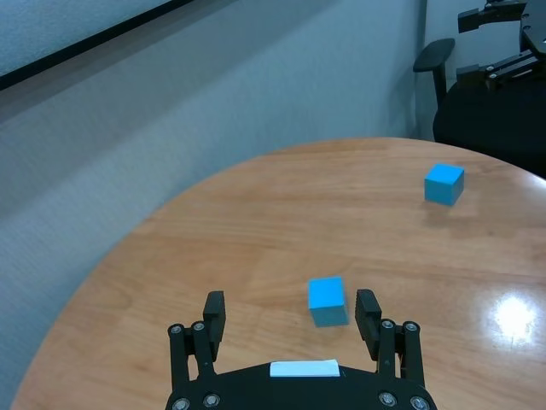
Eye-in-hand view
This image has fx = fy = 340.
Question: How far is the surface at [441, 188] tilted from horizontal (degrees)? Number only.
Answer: 89

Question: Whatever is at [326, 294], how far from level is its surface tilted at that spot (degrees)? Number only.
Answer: 1

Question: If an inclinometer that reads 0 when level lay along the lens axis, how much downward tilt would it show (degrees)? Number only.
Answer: 37

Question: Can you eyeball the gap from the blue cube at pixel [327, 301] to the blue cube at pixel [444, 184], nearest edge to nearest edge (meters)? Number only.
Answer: 0.15

